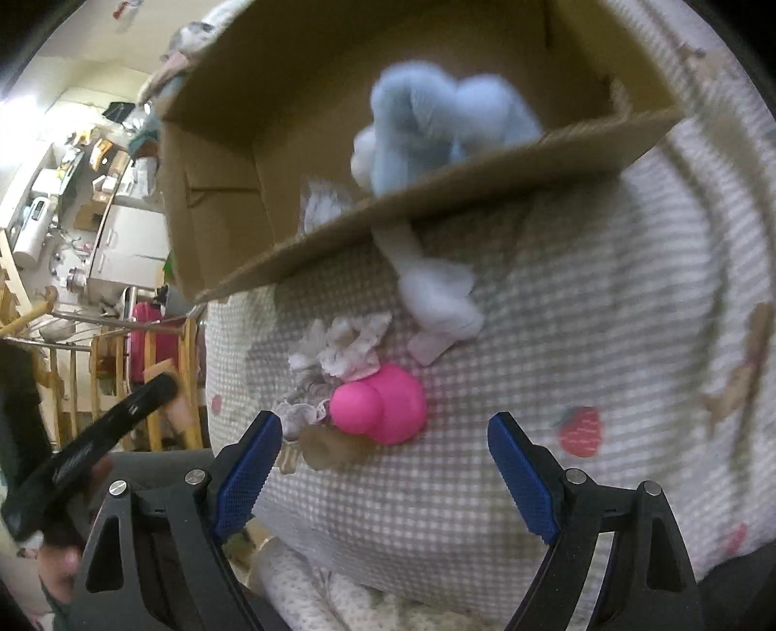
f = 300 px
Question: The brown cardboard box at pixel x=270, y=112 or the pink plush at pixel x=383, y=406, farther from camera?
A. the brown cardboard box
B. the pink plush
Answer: A. the brown cardboard box

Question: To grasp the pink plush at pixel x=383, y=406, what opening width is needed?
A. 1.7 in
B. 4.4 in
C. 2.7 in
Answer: A. 1.7 in

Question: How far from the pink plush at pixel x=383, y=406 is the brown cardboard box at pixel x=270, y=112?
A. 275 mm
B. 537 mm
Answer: A. 275 mm

